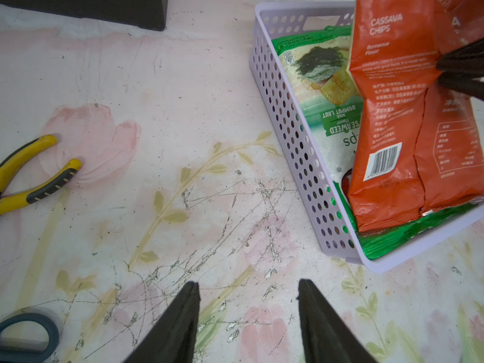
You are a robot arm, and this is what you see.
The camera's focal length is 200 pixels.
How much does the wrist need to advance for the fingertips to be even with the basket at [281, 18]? approx. 31.1 cm
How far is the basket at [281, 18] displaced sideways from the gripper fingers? 4.9 cm to the right
